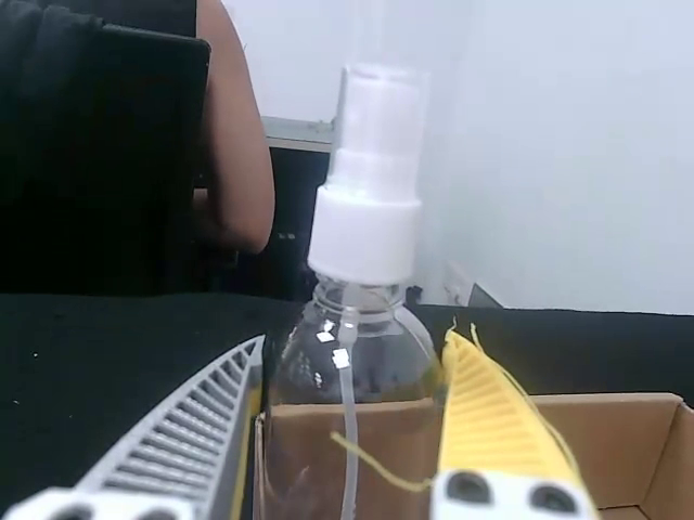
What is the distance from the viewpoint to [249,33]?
1.533m

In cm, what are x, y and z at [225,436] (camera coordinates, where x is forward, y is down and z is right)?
(9.1, 3.4, -2.0)

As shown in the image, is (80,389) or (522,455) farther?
(80,389)

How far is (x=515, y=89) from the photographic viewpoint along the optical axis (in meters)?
1.116

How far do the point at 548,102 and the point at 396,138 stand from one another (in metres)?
1.045

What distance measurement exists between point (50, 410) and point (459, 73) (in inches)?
53.66

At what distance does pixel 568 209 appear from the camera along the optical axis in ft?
3.114

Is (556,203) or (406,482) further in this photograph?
(556,203)

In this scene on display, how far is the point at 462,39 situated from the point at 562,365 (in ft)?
4.127

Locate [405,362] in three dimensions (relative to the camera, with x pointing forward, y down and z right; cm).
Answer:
(10.5, 2.3, 1.5)

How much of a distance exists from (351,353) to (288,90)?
5.148ft

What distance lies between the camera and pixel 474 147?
1.287 meters

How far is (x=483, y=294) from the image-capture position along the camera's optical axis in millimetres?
1236

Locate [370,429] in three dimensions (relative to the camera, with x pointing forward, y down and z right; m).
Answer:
(0.102, 0.036, 0.007)

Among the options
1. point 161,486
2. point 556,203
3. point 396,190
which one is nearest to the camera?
point 161,486

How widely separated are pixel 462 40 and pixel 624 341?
120.2 cm

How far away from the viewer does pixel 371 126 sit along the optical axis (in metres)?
0.097

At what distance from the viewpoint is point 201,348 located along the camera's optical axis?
29.0 cm

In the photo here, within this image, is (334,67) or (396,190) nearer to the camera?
(396,190)

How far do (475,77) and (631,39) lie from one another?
1.635 feet

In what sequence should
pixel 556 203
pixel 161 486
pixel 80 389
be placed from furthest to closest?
pixel 556 203
pixel 80 389
pixel 161 486

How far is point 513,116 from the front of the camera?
112.5 cm

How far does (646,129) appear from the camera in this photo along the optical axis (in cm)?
78.2
